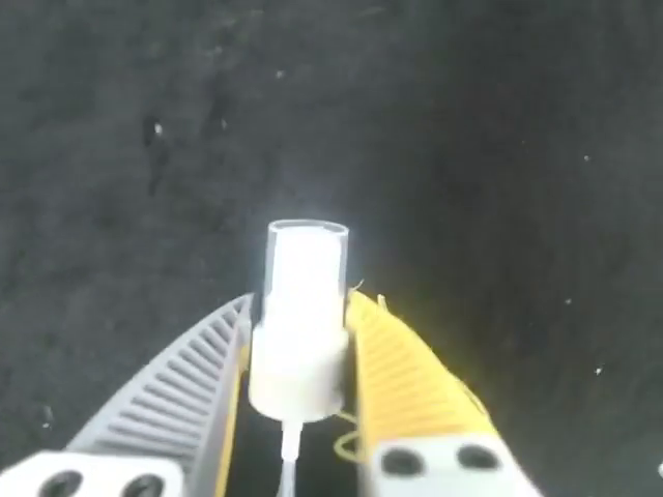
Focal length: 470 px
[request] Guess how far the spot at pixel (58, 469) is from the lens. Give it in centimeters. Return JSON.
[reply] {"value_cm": 6.9}
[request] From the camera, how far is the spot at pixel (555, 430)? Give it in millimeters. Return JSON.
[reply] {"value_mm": 162}
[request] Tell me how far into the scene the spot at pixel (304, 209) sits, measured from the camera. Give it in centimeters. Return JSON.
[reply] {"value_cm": 13.3}
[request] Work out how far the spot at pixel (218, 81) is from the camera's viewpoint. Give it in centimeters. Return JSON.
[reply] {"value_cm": 12.3}
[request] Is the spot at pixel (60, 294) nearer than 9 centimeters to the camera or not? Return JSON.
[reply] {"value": false}
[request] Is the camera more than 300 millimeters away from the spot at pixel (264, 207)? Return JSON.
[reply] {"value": false}
